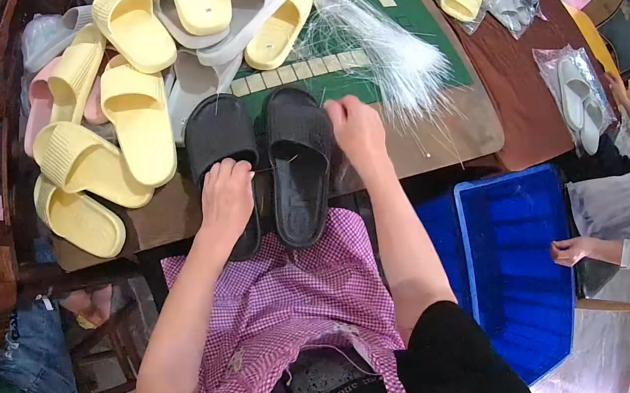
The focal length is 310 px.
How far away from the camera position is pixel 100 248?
0.430 metres

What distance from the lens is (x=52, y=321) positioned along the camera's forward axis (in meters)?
0.452

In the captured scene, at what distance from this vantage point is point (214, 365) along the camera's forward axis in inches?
16.03

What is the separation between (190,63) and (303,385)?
0.558 metres

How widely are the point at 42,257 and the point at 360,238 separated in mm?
619

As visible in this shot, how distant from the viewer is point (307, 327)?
426 millimetres

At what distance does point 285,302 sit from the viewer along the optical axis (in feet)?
1.618

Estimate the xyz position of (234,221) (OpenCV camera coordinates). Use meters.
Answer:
(-0.109, 0.033, 0.406)

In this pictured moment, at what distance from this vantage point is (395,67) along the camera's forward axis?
554mm

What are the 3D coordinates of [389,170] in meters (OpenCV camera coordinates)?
(0.102, -0.037, 0.410)

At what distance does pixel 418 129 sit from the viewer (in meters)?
0.556

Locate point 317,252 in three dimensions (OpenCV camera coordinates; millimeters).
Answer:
(5, 97, 528)

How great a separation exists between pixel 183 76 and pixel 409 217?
1.508ft

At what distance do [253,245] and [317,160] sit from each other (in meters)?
0.172

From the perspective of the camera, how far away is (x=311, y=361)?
296mm

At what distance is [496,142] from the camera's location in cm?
58.4

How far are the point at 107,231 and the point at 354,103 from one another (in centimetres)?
45.5

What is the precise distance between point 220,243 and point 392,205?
23.2 cm
